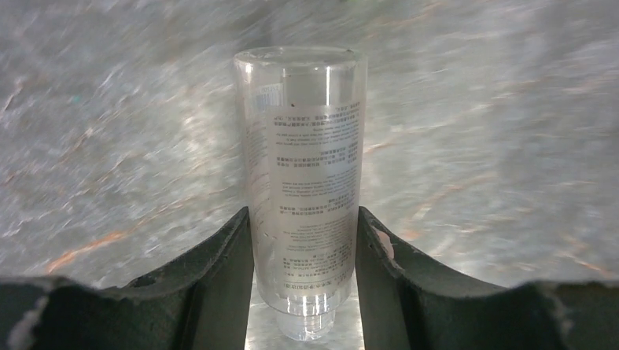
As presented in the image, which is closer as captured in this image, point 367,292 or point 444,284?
point 444,284

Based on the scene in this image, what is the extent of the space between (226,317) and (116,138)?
0.464ft

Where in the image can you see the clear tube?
(304,154)

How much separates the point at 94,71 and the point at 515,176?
0.869 ft

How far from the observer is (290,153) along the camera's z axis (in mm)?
106

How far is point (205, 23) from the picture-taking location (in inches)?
6.79

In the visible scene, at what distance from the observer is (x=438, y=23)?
189mm

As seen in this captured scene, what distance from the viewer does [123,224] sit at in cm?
20.5

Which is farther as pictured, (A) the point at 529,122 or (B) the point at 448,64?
(A) the point at 529,122

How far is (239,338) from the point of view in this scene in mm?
107

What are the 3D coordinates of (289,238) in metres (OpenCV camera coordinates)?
(-0.007, 0.022, 0.120)

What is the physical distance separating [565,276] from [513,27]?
0.671ft

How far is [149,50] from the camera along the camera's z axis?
0.173 meters

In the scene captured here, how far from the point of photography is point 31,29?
6.41 inches

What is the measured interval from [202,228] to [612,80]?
279 millimetres

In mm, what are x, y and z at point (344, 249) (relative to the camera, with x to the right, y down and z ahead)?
(13, 28, 129)

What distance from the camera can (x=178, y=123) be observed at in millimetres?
188

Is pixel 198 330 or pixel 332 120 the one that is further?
pixel 332 120
